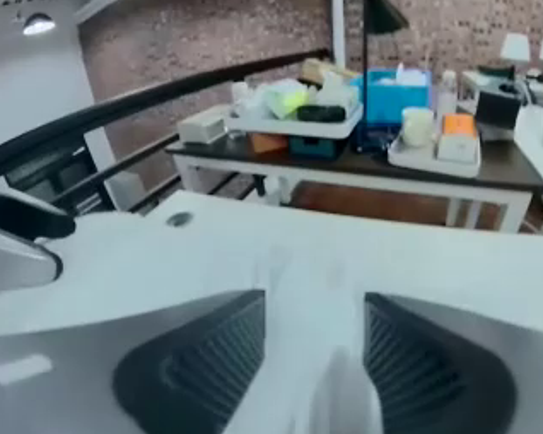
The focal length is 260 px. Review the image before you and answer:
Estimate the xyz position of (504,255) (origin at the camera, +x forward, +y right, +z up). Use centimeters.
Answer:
(29.6, 34.2, -7.4)

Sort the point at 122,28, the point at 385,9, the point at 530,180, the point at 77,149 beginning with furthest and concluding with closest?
the point at 77,149, the point at 122,28, the point at 385,9, the point at 530,180

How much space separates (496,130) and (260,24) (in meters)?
2.864

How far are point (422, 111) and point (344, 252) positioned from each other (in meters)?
0.475

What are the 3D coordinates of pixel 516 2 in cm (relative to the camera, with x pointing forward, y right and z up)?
(111.3, 210.3, 179.6)

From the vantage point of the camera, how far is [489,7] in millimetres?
1282

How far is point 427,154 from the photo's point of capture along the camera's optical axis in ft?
1.849

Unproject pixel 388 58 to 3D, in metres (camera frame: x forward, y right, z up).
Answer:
(2.050, 1.134, 1.544)

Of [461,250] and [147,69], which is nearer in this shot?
[461,250]

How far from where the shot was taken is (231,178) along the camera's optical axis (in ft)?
4.778

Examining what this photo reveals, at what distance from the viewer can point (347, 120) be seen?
61.4 centimetres

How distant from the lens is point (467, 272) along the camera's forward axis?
29.9 cm

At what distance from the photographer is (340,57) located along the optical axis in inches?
85.34

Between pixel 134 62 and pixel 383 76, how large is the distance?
4.540m

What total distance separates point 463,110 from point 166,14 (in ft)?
13.336

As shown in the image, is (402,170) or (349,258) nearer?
(349,258)

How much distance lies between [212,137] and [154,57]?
3.772 m

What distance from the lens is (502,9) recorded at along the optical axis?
1.223 metres

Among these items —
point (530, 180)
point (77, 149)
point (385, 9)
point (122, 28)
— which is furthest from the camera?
point (77, 149)

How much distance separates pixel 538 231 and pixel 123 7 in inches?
233.61

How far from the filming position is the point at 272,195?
1799 mm

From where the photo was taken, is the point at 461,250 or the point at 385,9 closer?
the point at 461,250

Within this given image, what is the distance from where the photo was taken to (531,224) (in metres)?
1.195
